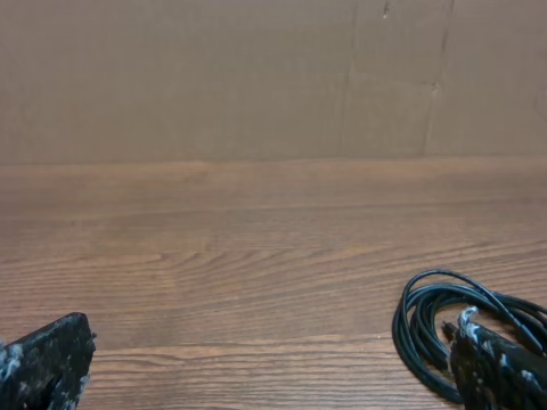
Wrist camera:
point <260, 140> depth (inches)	24.1
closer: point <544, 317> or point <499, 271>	point <544, 317>
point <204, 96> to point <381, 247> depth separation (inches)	6.4
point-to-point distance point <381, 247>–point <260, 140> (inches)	11.4
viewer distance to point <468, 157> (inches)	25.0
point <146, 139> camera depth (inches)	23.6
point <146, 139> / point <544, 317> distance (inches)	22.0
